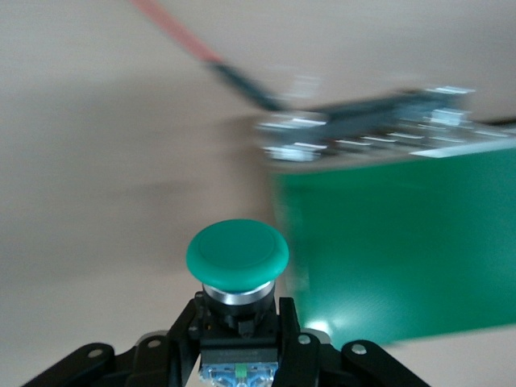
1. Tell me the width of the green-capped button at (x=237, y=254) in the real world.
About 40 mm.
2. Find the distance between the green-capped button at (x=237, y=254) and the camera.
It's 120 mm away.
